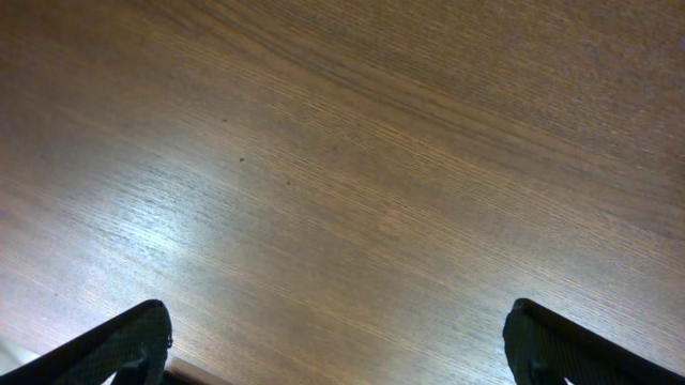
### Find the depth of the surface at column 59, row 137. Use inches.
11.6 inches

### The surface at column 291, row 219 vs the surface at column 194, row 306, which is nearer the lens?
the surface at column 291, row 219

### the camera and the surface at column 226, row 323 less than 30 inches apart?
yes

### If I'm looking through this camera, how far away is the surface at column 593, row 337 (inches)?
2.7 inches

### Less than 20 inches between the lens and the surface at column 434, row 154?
yes

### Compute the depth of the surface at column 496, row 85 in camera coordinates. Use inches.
9.0 inches

